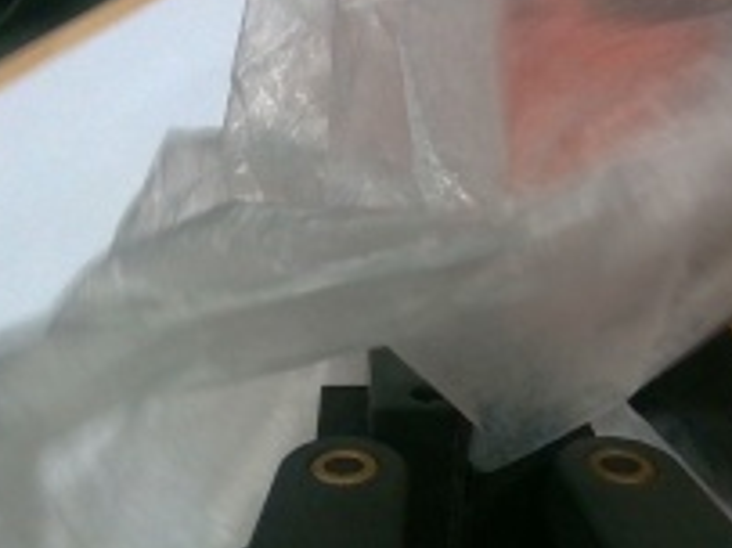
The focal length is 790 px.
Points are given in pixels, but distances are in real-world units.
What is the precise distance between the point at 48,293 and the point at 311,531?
21.9cm

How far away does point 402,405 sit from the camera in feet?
0.285

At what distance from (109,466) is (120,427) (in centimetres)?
1.2

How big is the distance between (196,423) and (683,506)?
165 mm

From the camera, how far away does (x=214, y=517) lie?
19.8 centimetres

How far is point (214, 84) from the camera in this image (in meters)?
0.303

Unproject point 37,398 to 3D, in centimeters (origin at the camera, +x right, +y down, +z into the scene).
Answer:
(-9.6, 3.7, 22.8)

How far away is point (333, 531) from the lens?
0.212 ft

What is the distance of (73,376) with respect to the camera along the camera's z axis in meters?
0.226

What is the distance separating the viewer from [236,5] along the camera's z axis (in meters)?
0.330

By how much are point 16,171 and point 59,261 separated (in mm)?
57

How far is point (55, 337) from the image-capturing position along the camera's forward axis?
23.2cm

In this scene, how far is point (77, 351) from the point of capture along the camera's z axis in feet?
0.747

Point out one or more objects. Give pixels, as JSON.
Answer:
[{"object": "bag film", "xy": [394, 279]}]

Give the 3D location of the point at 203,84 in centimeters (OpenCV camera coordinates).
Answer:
(-6.2, -7.2, 30.4)

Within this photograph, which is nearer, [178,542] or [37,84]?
[178,542]
